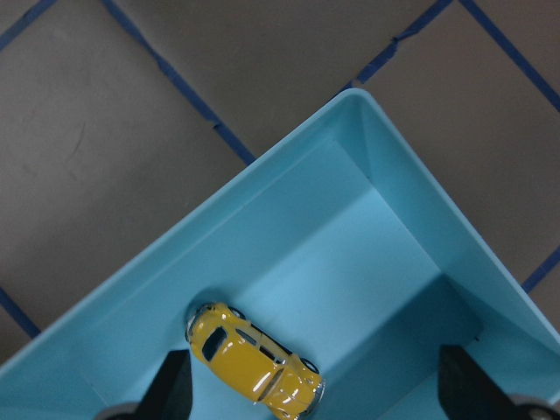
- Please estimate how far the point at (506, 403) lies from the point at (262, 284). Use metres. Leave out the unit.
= 0.258
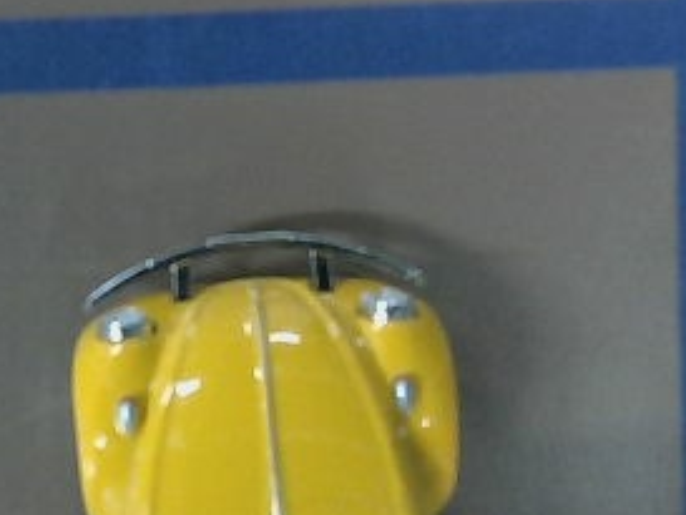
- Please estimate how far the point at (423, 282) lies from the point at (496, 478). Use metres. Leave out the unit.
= 0.030
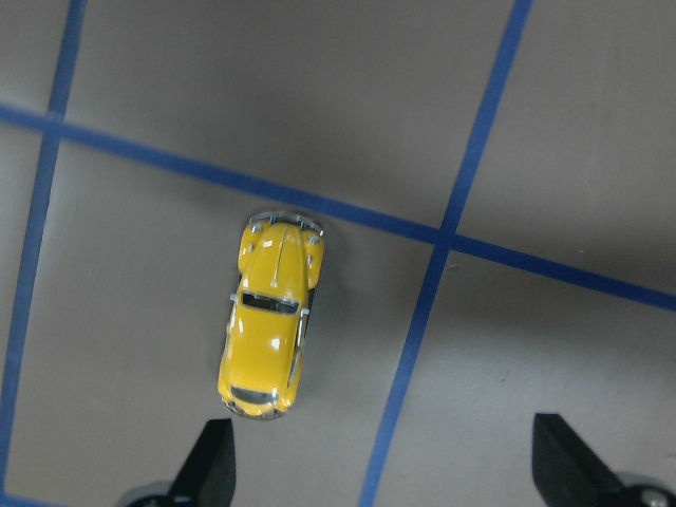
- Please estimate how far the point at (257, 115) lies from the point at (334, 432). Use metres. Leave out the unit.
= 0.205
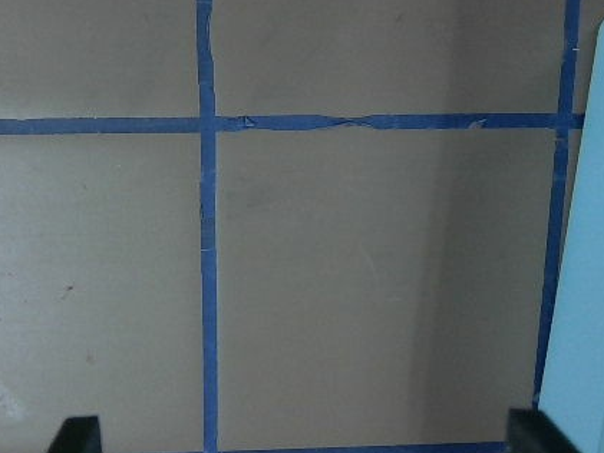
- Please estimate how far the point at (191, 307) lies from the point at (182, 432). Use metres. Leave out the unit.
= 0.094
